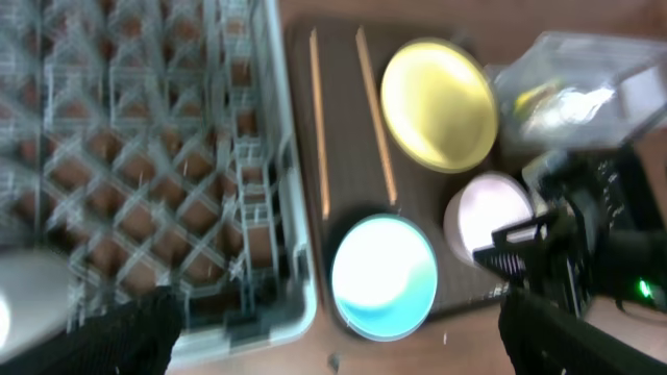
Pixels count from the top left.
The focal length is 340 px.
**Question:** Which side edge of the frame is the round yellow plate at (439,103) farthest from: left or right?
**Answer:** left

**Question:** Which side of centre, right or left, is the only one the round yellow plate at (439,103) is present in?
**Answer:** right

